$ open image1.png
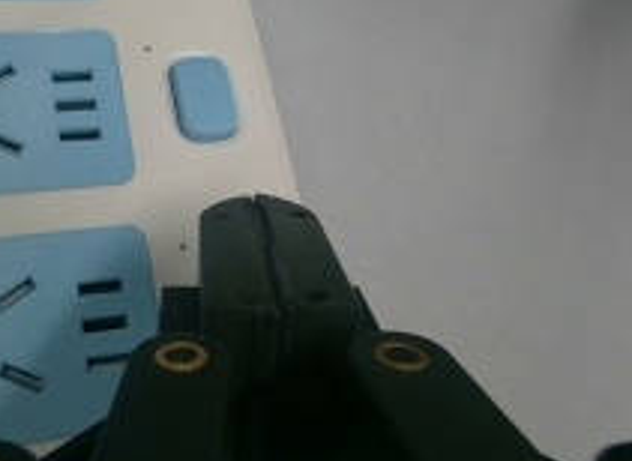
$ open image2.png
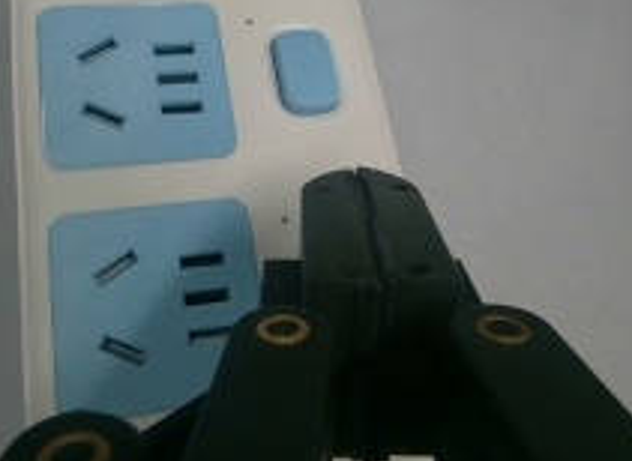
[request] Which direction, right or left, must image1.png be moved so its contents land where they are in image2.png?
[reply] right
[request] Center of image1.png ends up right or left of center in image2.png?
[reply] right
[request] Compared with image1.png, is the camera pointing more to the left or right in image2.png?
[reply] left
